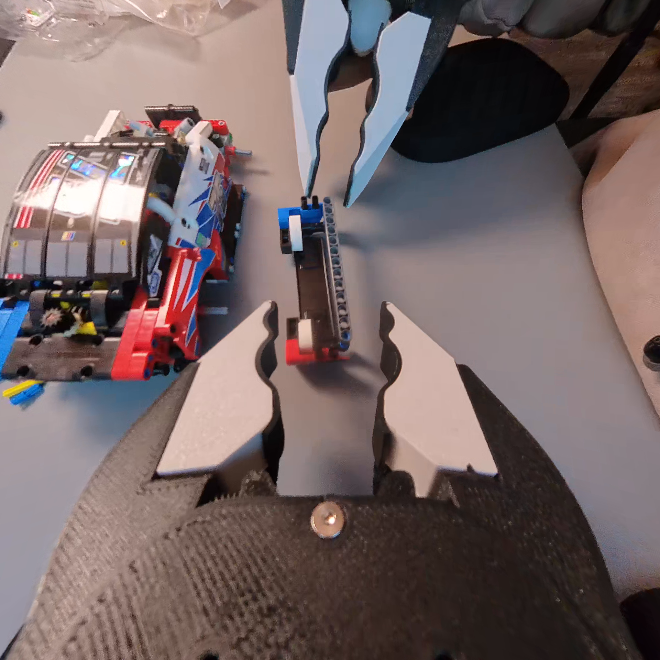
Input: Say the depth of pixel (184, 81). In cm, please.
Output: 30.1 cm.
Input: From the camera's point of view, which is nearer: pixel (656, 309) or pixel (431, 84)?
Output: Pixel (656, 309).
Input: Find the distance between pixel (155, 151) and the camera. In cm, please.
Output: 16.3 cm.
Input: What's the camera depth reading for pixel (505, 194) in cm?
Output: 23.8 cm.
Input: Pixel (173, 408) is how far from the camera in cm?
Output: 7.6 cm.
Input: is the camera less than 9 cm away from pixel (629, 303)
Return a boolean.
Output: False
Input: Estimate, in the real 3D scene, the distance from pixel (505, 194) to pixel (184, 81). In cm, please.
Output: 35.0 cm.
